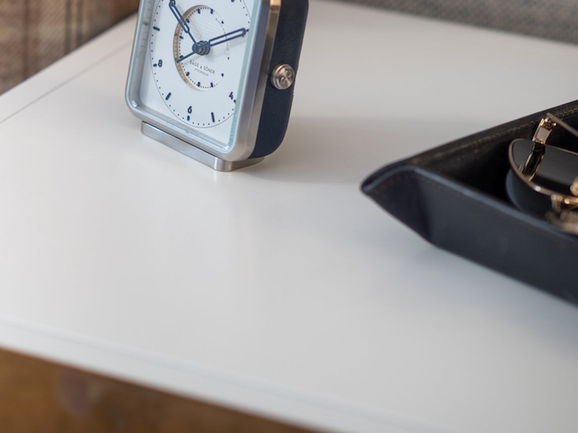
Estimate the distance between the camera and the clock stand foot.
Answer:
about 57.8 centimeters
